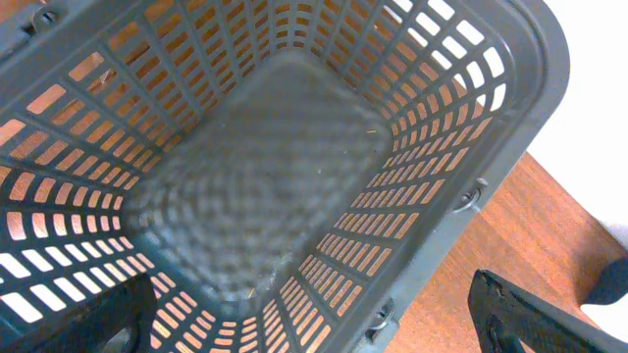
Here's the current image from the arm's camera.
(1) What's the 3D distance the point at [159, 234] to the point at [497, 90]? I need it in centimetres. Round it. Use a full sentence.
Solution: Going straight from the point at [159, 234] to the point at [497, 90] covers 43 centimetres.
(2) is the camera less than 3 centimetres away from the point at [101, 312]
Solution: No
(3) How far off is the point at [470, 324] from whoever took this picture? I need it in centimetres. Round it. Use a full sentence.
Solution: The distance between the lens and the point at [470, 324] is 49 centimetres.
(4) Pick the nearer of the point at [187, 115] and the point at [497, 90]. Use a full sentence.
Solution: Of the point at [187, 115] and the point at [497, 90], the camera is closer to the point at [497, 90].
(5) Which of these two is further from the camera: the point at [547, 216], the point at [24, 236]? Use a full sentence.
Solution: Of the pair the point at [547, 216] and the point at [24, 236], the one farther out is the point at [547, 216].
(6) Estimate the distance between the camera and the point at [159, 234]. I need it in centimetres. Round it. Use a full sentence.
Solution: From the viewpoint of this photo, the point at [159, 234] is 43 centimetres away.
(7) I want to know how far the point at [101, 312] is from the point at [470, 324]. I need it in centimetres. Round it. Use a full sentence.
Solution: Taking depth into account, the point at [101, 312] and the point at [470, 324] are 54 centimetres apart.
